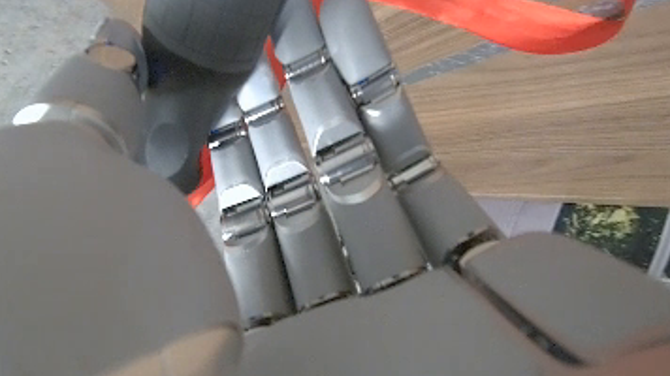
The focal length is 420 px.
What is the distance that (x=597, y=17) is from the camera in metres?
0.336

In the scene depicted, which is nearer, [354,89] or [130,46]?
[130,46]

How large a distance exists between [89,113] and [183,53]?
0.114 ft

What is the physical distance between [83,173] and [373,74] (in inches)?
3.31

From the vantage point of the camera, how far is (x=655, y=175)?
0.461 meters

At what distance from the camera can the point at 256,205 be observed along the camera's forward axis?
0.400 ft

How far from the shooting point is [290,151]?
0.411ft

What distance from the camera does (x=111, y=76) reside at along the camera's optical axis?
0.266ft

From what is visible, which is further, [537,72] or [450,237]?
[537,72]

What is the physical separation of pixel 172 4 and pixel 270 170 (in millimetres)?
50

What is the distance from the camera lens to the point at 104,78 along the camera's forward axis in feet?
0.258

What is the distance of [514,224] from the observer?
2.047 ft

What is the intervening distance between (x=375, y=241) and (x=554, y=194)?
542 mm

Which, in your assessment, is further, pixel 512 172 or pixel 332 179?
pixel 512 172

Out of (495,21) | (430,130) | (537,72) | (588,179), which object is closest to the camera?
(495,21)

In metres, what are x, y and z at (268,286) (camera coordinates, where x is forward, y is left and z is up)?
(0.110, 0.018, -0.024)

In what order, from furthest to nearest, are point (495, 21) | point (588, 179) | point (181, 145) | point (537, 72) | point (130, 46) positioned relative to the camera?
point (588, 179), point (537, 72), point (495, 21), point (181, 145), point (130, 46)

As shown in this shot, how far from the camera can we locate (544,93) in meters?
0.427

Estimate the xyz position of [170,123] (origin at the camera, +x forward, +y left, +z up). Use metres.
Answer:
(0.109, 0.045, 0.016)

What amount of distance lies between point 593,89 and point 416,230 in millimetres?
364

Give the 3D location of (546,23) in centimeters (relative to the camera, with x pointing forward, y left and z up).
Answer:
(35.2, -15.7, 11.5)

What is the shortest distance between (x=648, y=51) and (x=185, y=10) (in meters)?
0.365

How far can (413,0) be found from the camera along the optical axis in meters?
0.391
